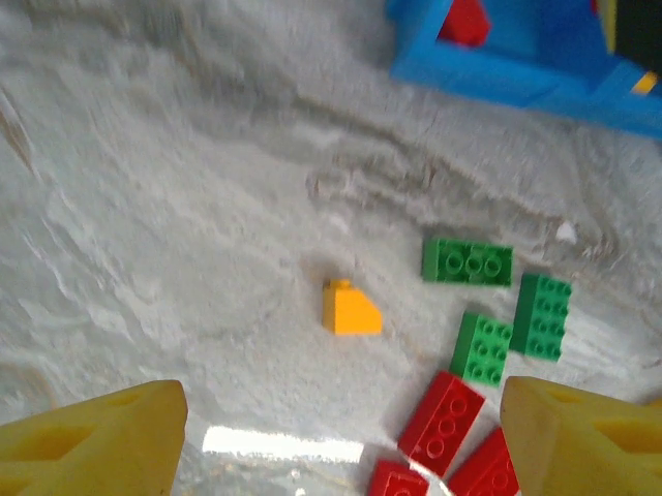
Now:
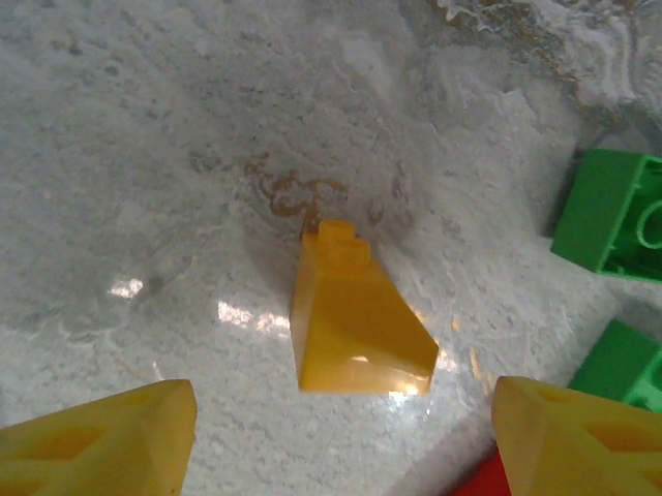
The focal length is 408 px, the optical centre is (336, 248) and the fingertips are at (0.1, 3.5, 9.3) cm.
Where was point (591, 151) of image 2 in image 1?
[426, 241]
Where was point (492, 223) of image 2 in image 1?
[397, 274]
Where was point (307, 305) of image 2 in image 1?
[333, 303]
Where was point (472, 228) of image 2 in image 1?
[389, 277]
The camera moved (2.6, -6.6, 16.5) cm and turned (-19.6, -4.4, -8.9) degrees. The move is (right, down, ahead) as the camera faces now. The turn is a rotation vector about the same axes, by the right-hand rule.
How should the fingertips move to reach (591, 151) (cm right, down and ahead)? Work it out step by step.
Match in image 1: (426, 241)
Lens distortion: small
With the camera's turn undone = (426, 241) rotated by (19.6, 4.4, 8.9) degrees = (478, 112)
Shift in x = 478 − 591 = -113 px
Pixels from centre = 478 − 336 = 142 px
Depth = (focal length × move right − pixels from centre × move ahead) ÷ shift = (408 × 2.6 − 142 × 16.5) ÷ (-113) = (1060.8 − 2343) ÷ (-113) = -1282.2 ÷ (-113) = 11.3 cm
Right of the camera = (x − centre x) × depth ÷ focal length = (591 − 336) × 11.3 ÷ 408 = 7.1 cm
Down from the camera = (y − centre y) × depth ÷ focal length = (151 − 248) × 11.3 ÷ 408 = -2.7 cm
From the fingertips = (right, down, depth) − fingertips = (7.1, -2.7, 11.3) − (0.1, 3.5, 9.3) = (7.0, -6.2, 2.0) cm
Would the fingertips close on that exact spot? no
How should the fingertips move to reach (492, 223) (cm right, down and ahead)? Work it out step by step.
Match in image 1: (397, 274)
Lens distortion: small
With the camera's turn undone = (397, 274) rotated by (19.6, 4.4, 8.9) degrees = (439, 144)
Shift in y = 144 − 223 = -79 px
Pixels from centre = 144 − 248 = -104 px
Depth = (focal length × move down − pixels from centre × move ahead) ÷ shift = (408 × (-6.6) − (-104) × 16.5) ÷ (-79) = (-2692.8 − (-1716)) ÷ (-79) = -976.8 ÷ (-79) = 12.4 cm
Right of the camera = (x − centre x) × depth ÷ focal length = (492 − 336) × 12.4 ÷ 408 = 4.7 cm
Down from the camera = (y − centre y) × depth ÷ focal length = (223 − 248) × 12.4 ÷ 408 = -0.8 cm
From the fingertips = (right, down, depth) − fingertips = (4.7, -0.8, 12.4) − (0.1, 3.5, 9.3) = (4.6, -4.3, 3.1) cm
Would the fingertips close on that exact spot? no
